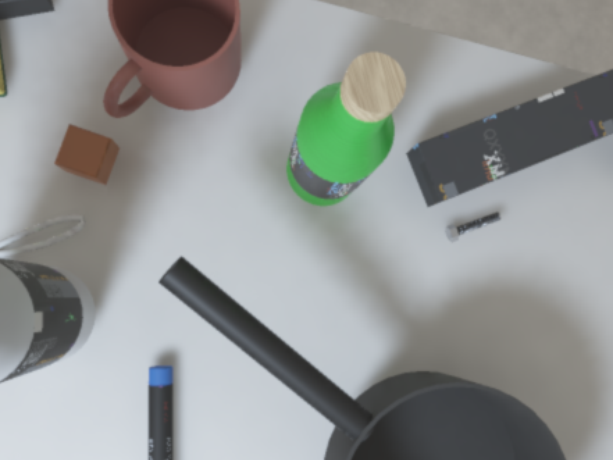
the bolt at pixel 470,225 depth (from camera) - 55.4 cm
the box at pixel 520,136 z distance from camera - 53.4 cm
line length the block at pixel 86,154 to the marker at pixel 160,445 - 22.2 cm
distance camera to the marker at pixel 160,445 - 50.7 cm
